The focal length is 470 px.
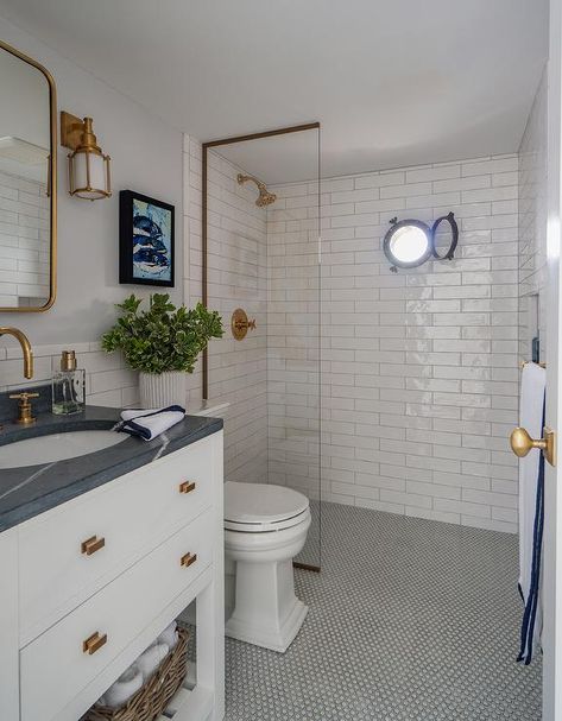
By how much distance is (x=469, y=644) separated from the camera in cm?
195

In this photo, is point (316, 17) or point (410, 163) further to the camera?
point (410, 163)

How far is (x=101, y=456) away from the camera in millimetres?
1148

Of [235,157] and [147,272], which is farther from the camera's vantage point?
[235,157]

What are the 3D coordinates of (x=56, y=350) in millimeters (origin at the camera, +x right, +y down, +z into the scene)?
(-863, -37, 1801)

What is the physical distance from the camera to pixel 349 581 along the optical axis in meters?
2.43

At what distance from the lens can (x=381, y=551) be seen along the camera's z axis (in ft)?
9.05

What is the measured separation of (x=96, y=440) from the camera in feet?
4.97

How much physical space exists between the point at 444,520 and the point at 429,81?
8.57 ft

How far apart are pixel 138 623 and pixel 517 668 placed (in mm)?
1498

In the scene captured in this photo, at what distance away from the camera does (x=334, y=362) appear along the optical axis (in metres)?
3.45

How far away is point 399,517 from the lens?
3264 millimetres

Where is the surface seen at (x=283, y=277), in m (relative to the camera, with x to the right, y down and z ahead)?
(0.01, -0.46, 2.60)

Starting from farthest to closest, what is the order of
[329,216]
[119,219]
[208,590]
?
[329,216] → [119,219] → [208,590]

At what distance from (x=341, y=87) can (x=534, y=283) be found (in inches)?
50.9

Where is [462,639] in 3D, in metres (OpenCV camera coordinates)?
(0.77, 1.18, 1.98)

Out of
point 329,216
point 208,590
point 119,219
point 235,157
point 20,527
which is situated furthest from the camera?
point 329,216

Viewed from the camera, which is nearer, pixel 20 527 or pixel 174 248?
pixel 20 527

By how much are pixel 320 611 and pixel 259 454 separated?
0.90 meters

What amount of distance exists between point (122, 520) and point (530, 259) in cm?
230

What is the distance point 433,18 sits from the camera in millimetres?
1621

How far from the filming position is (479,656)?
6.15ft

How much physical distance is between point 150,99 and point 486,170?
2065mm
